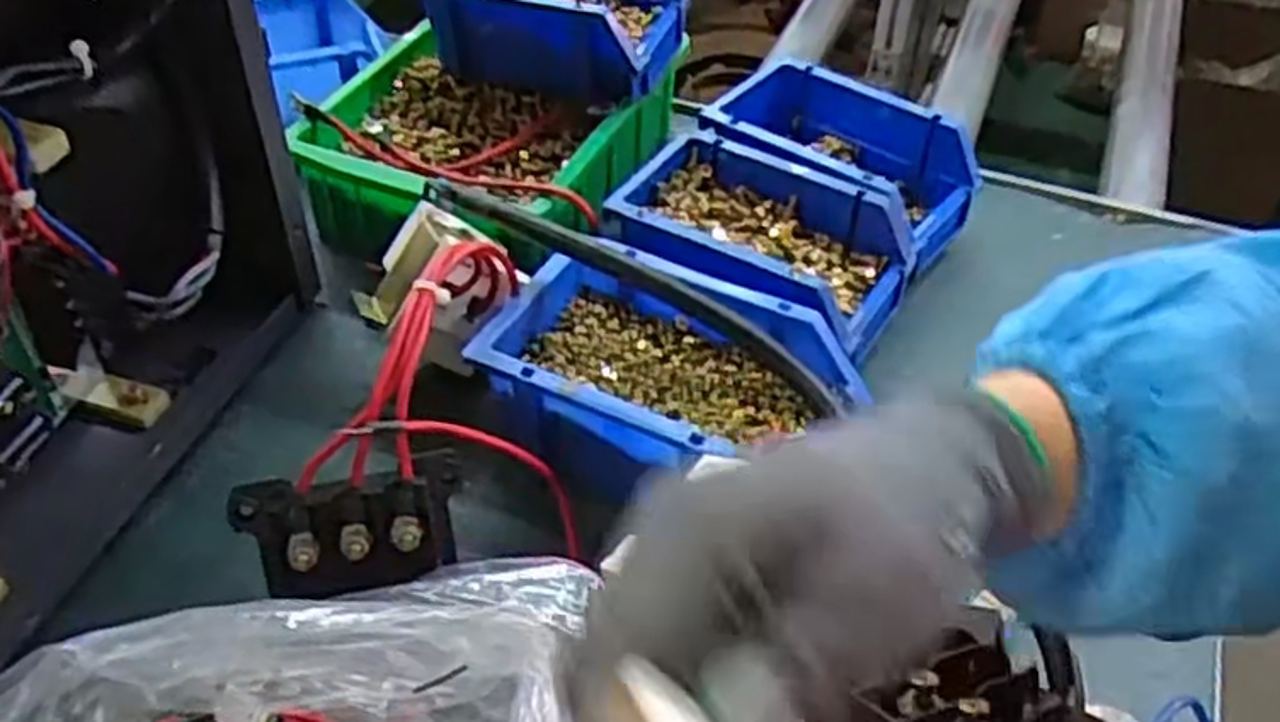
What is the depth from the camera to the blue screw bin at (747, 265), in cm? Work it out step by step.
Opposite edges: (638, 169), (899, 301)
Physical size parallel to the image plane ≈ 17.1 cm
Size in the image = √((899 - 638)² + (301 - 169)²) = 292 px
Focal length ≈ 1100 px
Distance from the camera = focal length · physical size / size in the image = 1100 · 17.1 / 292 = 64.4 cm
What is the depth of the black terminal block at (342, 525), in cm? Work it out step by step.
Opposite edges: (227, 522), (458, 483)
Physical size parallel to the image plane ≈ 10.3 cm
Size in the image = √((458 - 227)² + (522 - 483)²) = 234 px
Distance from the camera = focal length · physical size / size in the image = 1100 · 10.3 / 234 = 48.4 cm
